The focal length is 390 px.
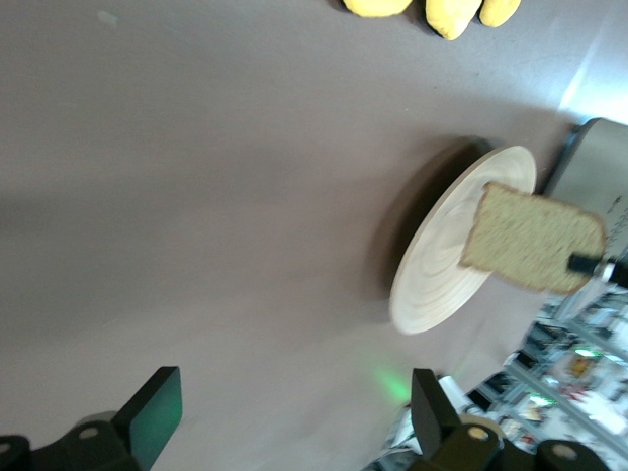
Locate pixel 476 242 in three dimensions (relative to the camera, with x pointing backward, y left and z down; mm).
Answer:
(-508, -213, 9)

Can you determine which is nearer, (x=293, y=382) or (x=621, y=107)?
(x=293, y=382)

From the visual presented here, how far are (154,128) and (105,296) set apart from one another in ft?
0.410

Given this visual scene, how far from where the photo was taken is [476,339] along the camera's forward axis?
996mm

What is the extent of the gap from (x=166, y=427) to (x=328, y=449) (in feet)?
2.171

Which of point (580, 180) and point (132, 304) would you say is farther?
point (580, 180)

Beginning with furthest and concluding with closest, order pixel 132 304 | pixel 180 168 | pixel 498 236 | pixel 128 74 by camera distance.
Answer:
pixel 498 236, pixel 132 304, pixel 180 168, pixel 128 74

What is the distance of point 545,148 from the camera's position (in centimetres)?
65.6

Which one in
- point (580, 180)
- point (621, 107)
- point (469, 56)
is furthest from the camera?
point (621, 107)

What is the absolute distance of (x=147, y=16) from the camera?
0.700 ft

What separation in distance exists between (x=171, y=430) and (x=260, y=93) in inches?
8.62

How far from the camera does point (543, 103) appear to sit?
0.570 metres

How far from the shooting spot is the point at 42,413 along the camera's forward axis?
11.51 inches

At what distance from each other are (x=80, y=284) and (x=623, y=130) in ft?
2.614

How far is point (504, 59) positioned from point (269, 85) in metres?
0.318

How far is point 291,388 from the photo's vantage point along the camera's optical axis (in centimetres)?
51.3

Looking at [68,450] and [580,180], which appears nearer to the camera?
[68,450]

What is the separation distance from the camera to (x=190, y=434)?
16.57 inches

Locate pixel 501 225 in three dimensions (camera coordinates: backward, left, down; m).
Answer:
(-0.493, -0.238, -0.012)

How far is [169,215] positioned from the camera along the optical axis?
279 mm

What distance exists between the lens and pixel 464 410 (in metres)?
0.902

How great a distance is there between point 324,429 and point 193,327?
15.96 inches

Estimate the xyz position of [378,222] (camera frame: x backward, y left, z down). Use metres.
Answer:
(-0.451, -0.074, -0.014)
